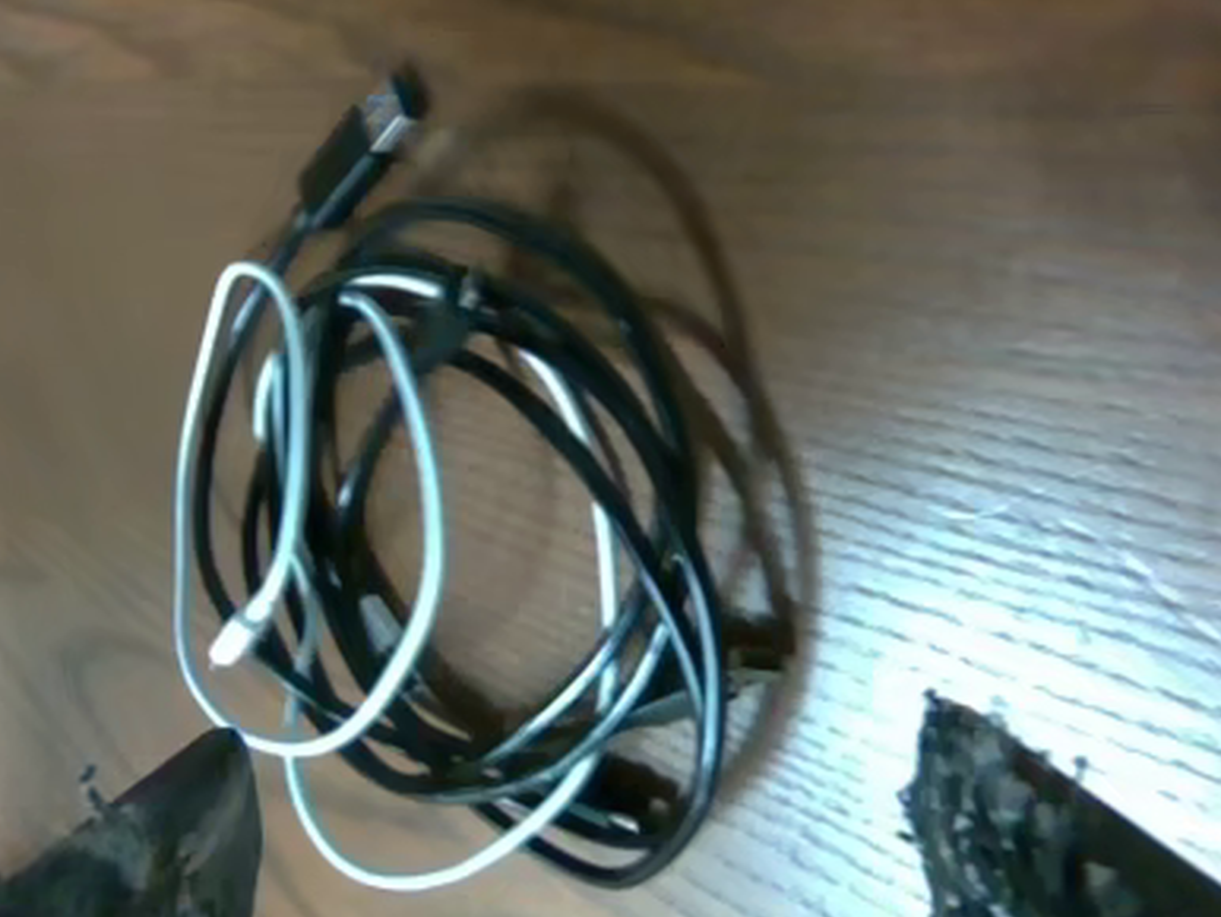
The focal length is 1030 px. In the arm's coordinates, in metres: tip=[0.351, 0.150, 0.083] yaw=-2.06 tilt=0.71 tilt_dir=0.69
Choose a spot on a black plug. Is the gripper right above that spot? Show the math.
Black plug: at (349, 166)
Going straight down, the gripper lands at: (927, 590)
Error right in the image ≈ -0.134 m
Error up in the image ≈ 0.075 m
Image right, in the arm's axes = (cos(yaw), sin(yaw)) = (cos(-2.06), sin(-2.06)) = (-0.470, -0.883)
Image up, in the arm's axes = (-sin(yaw), cos(yaw)) = (0.883, -0.470)
Move = error right × image right + error up × image up = -0.134 × (-0.470, -0.883) + 0.075 × (0.883, -0.470) = (0.129, 0.083) m
Target = tip + move = (0.351, 0.150) + (0.129, 0.083) = (0.480, 0.233) m
Distance to move = √(0.129² + 0.083²) = 0.153 m
Lined up (within 0.02 m)? 0.153 ≥ 0.02, so no
